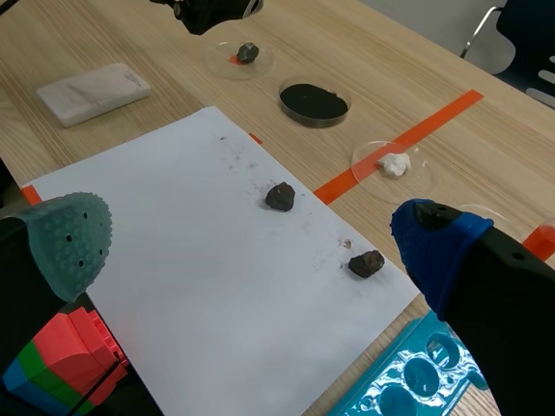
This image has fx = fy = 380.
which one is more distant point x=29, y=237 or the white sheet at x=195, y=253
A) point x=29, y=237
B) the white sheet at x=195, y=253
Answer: B
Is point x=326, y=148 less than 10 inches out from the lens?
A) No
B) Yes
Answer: A
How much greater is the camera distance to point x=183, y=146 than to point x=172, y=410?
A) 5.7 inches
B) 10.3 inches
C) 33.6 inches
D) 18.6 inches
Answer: A
